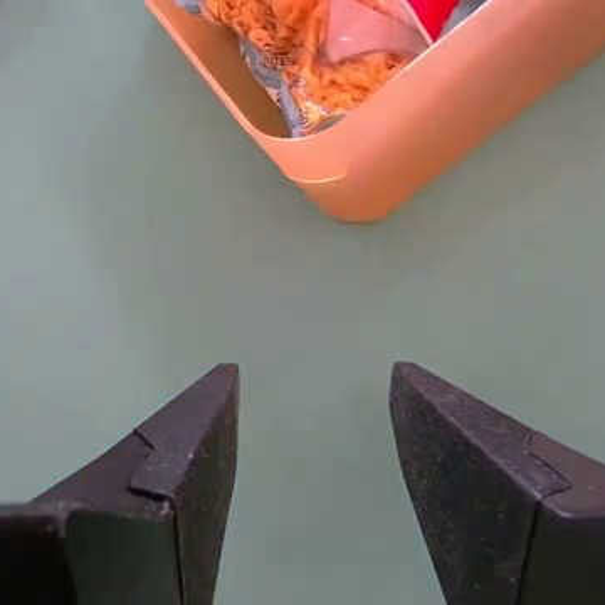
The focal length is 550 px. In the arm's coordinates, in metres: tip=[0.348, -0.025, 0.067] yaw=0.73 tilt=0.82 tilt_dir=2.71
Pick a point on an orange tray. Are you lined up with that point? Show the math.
Orange tray: at (523, 42)
Going straight down, the gripper lands at: (400, 441)
Gap right in the image ≈ 0.051 m
Gap up in the image ≈ 0.096 m
Image right, in the arm's axes = (cos(yaw), sin(yaw)) = (cos(0.73), sin(0.73)) = (0.745, 0.667)
Image up, in the arm's axes = (-sin(yaw), cos(yaw)) = (-0.667, 0.745)
Move = gap right × image right + gap up × image up = 0.051 × (0.745, 0.667) + 0.096 × (-0.667, 0.745) = (-0.026, 0.106) m
Target = tip + move = (0.348, -0.025) + (-0.026, 0.106) = (0.322, 0.081) m
Distance to move = √((-0.026)² + 0.106²) = 0.109 m
Lined up (within 0.02 m)? 0.109 ≥ 0.02, so no
